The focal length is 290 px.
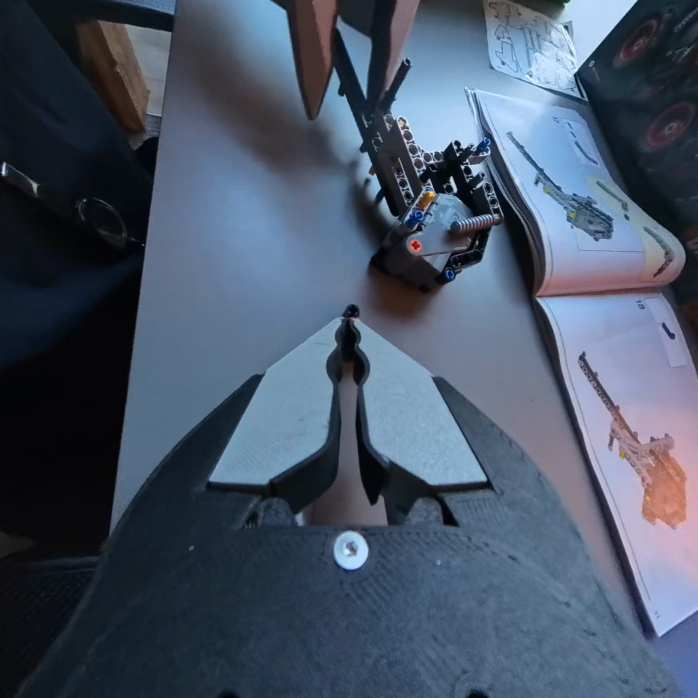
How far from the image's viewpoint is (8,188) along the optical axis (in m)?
0.13

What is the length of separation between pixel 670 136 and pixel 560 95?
101 mm

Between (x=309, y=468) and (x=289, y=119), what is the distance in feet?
0.71

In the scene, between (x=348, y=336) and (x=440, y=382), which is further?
(x=348, y=336)

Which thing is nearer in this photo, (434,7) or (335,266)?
(335,266)

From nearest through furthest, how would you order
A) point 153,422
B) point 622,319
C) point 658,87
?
1. point 153,422
2. point 622,319
3. point 658,87

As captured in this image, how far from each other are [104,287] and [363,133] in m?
0.18

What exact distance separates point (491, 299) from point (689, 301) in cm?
18.3

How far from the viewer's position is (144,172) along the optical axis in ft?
0.73

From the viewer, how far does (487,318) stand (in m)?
0.19

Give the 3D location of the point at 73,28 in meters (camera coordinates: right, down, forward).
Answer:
(-0.274, -0.318, 0.291)

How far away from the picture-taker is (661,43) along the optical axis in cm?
23.6

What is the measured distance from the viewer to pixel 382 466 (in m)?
0.07

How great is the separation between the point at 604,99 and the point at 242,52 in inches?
12.81

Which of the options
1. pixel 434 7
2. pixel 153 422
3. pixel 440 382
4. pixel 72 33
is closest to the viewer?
pixel 440 382

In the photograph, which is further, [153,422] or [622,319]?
[622,319]

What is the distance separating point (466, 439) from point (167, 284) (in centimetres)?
14.8

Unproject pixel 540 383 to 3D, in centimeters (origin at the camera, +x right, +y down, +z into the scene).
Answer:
(12.0, 2.2, 18.4)

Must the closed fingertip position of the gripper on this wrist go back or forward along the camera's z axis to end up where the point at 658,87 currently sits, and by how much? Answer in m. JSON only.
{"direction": "forward", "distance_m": 0.087}

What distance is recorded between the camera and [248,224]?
16.4cm

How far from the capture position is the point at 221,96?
182mm

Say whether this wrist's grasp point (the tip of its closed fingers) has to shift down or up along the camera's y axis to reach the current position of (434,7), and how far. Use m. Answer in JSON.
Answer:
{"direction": "up", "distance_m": 0.297}

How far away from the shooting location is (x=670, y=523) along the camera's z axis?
17.8 centimetres

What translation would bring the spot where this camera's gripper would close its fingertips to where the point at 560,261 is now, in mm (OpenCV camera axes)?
(139, -43, 39)

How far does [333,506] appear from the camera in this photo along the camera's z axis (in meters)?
0.14

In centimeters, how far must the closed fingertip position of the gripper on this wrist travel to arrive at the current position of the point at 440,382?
7.0

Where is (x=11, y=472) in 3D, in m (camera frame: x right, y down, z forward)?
(-0.213, 0.078, 0.185)
